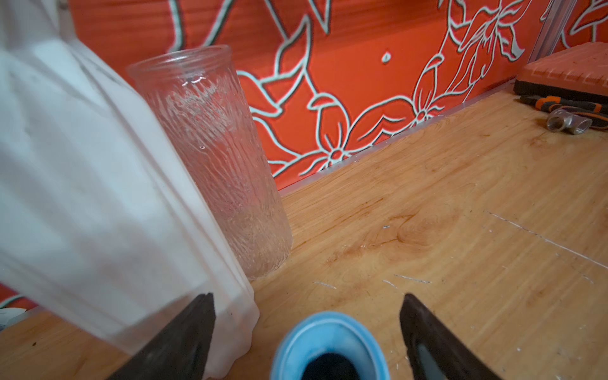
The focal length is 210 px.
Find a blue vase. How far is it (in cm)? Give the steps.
Location: (328, 333)
Opposite edges: (279, 345), (378, 345)
Size in the image = 378 − 279 = 99 px
Actual size ≈ 3.6 cm
Distance = focal length × actual size / size in the image = 210 × 3.6 / 99 = 7.6 cm
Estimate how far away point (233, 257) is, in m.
0.158
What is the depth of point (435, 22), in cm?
38.2
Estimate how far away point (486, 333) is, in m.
0.171
